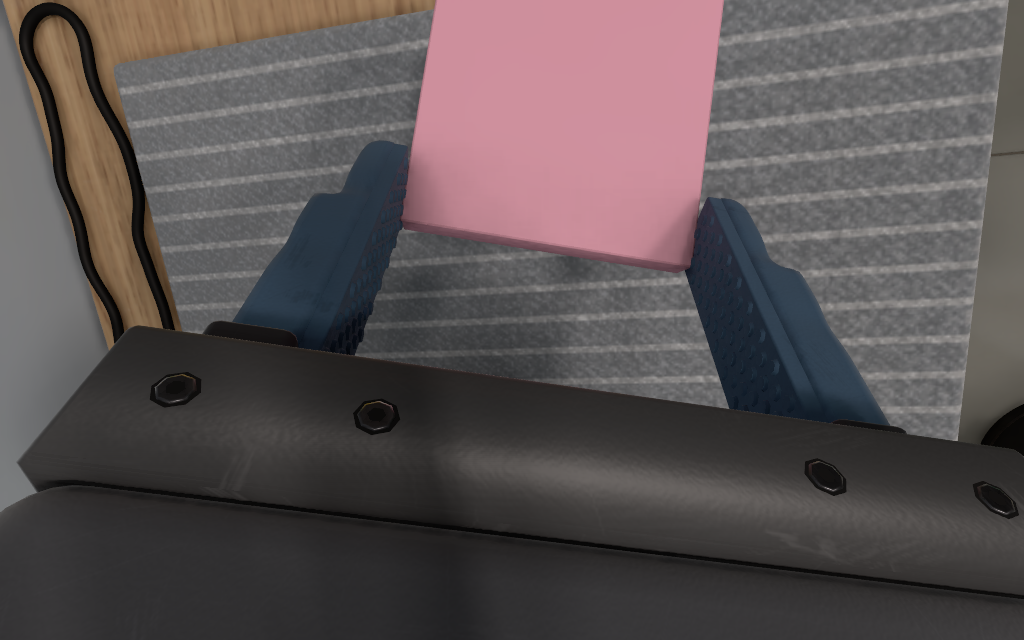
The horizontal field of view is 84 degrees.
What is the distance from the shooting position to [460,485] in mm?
56

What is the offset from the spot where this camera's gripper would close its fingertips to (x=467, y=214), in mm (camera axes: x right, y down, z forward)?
(-22, 3, -5)

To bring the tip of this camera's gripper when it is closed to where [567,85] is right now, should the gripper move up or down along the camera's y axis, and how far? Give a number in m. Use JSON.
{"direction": "up", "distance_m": 0.031}

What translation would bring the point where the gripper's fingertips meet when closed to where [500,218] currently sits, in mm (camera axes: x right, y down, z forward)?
(-14, 4, -5)

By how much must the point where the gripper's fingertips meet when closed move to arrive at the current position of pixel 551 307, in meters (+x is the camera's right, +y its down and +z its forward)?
(0.009, 0.024, 0.130)

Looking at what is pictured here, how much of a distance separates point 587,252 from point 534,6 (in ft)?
0.217

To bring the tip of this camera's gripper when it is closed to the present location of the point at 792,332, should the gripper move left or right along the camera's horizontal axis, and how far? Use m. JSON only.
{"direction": "right", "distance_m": 0.041}

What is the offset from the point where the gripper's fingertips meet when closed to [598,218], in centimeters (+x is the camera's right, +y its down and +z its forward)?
(1.2, 0.4, -0.2)

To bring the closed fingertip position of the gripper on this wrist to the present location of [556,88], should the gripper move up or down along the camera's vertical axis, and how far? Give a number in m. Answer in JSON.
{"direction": "up", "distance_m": 0.030}

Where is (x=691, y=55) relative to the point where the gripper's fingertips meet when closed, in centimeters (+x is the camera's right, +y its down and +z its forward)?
(3.7, -4.0, 0.3)

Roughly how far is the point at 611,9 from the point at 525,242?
2.62 inches

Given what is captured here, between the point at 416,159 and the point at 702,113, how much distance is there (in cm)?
7.6

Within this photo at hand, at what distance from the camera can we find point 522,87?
148 mm

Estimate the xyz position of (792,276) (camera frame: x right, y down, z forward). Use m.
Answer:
(0.059, -0.009, 0.121)

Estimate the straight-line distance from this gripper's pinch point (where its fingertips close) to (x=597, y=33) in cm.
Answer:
4.7

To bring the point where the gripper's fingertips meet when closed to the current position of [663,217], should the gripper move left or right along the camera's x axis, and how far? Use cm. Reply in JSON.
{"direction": "right", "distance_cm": 2.9}

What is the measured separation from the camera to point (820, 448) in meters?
0.068

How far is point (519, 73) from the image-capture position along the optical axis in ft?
0.485

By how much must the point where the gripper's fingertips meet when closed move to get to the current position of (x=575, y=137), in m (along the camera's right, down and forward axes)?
(0.006, -0.017, -0.001)

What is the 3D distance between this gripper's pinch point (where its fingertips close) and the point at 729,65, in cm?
13.8
